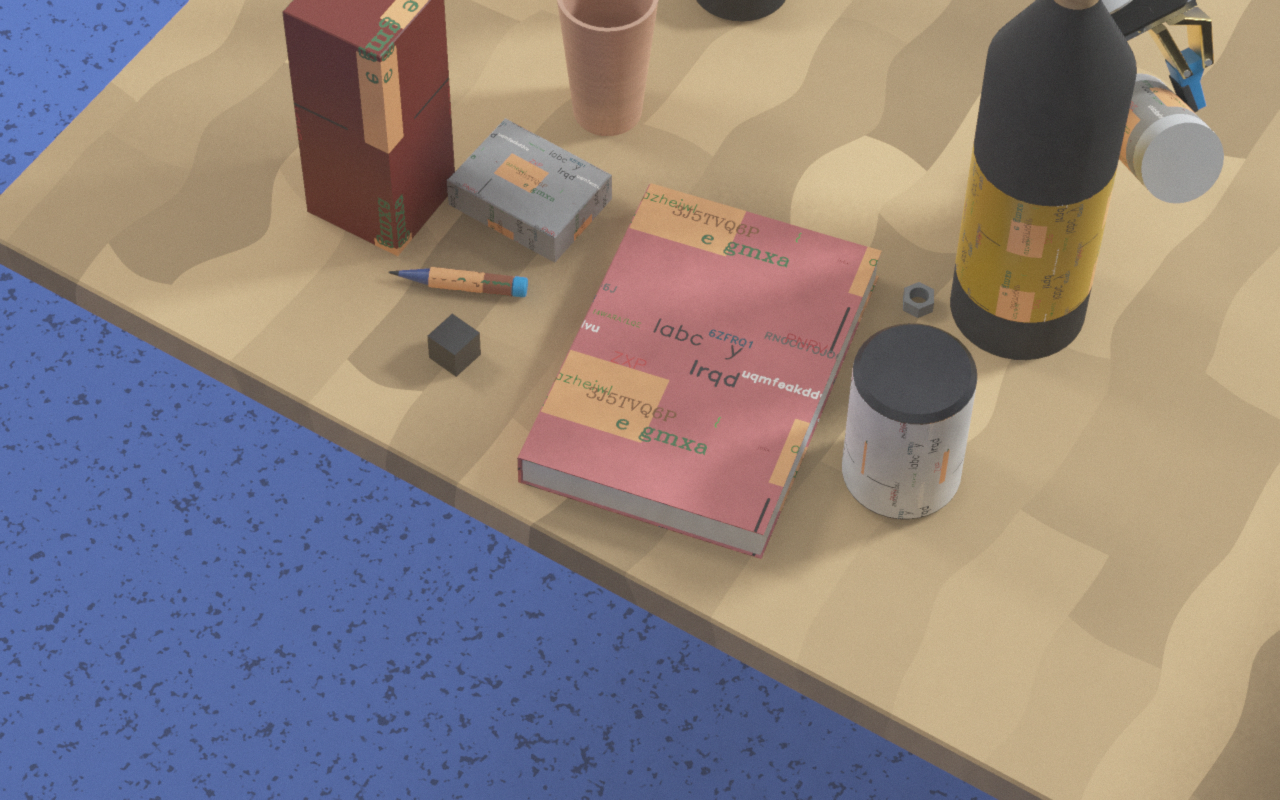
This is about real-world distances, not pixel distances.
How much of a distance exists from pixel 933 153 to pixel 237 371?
0.489 meters

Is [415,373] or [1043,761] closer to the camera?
[1043,761]

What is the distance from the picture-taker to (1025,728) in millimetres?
1788

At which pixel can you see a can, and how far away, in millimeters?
(908, 420), 1785 millimeters

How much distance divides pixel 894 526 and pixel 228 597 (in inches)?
35.58

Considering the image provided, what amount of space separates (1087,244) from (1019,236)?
0.157 feet

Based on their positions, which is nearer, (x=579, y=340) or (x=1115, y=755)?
(x=1115, y=755)

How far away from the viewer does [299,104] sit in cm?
191.9

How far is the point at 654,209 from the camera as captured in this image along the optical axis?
1979 mm

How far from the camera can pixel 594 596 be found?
2.615m

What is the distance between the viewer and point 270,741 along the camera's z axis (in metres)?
2.529

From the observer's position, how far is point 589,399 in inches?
74.39

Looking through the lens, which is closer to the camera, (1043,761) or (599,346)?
(1043,761)

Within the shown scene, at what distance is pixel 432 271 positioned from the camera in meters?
1.965

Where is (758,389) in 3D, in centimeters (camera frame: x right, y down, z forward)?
(7.4, -0.7, 189.5)

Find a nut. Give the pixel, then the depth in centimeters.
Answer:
[921, 293], 197.0 centimeters

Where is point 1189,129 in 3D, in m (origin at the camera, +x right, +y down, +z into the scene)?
(0.337, -0.166, 1.867)

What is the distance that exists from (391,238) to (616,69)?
0.184 m

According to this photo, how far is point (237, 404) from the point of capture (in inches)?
107.44
